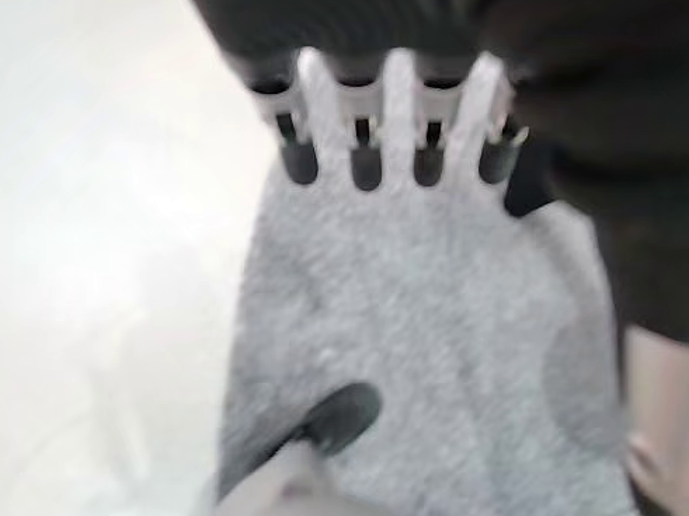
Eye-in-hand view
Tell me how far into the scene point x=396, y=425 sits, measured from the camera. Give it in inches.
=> 24.0
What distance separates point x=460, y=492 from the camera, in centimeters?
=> 57.2
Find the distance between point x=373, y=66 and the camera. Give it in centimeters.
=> 12.2
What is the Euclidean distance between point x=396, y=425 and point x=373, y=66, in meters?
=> 0.572
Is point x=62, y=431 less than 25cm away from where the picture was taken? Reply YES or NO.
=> NO
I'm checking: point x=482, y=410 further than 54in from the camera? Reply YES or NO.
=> NO
